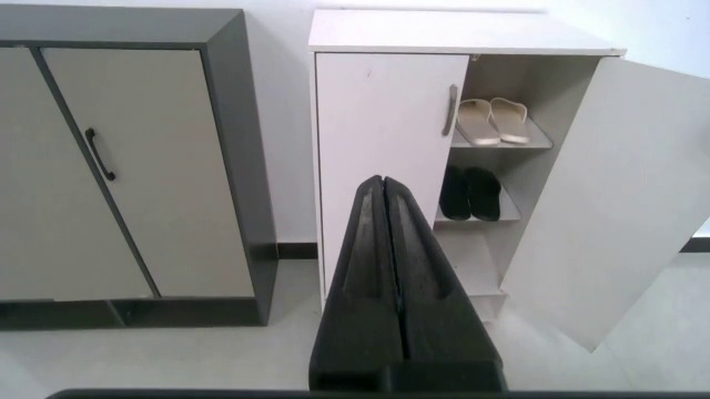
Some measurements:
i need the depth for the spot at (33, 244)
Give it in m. 0.794 m
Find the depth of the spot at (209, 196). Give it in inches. 28.1 in
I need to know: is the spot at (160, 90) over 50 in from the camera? No
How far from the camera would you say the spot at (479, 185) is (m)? 0.900 m
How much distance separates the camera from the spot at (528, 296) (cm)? 87.6 cm
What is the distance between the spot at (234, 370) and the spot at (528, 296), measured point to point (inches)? 29.2 in
